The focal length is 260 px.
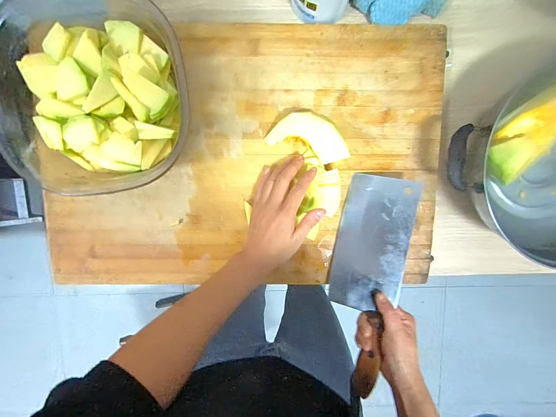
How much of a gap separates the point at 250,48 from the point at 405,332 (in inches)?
16.94

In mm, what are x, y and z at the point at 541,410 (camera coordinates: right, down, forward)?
(1393, 1067, 1390)

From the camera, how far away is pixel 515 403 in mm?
1502

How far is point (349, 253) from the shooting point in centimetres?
38.1

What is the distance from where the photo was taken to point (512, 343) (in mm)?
1539

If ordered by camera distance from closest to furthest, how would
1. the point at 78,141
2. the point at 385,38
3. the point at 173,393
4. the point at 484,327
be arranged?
the point at 173,393, the point at 78,141, the point at 385,38, the point at 484,327

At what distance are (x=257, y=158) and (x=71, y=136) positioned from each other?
229 millimetres

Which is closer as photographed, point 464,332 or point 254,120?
point 254,120

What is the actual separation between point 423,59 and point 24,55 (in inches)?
19.55

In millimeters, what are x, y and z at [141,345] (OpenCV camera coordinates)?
(-131, 132, 253)

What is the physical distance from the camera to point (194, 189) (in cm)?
38.4

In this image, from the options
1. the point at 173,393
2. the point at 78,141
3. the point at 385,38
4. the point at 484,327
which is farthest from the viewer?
the point at 484,327

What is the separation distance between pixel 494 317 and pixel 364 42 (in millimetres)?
1986

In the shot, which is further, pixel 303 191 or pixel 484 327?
pixel 484 327

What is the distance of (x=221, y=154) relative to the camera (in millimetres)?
380

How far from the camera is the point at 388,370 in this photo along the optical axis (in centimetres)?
33.5

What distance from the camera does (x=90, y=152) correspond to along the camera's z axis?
0.33 metres

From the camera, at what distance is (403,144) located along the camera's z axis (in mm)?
373

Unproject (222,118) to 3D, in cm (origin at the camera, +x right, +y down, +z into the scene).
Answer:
(-7.8, -12.7, 37.2)

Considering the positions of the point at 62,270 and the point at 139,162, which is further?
the point at 62,270

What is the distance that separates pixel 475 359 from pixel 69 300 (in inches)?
98.45

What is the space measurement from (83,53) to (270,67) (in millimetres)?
223

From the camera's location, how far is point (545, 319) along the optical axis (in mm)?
1370
